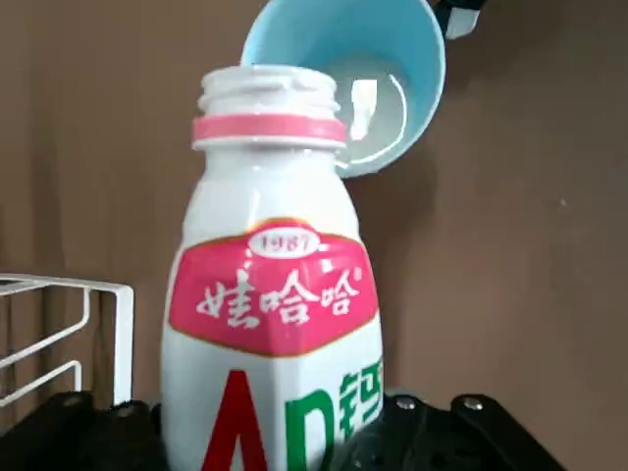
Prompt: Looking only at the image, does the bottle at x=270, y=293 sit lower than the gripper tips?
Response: no

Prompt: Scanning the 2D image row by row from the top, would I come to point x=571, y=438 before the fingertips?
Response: no

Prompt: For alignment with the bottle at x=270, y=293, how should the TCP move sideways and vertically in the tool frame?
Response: 0 centimeters to the left, 5 centimeters up

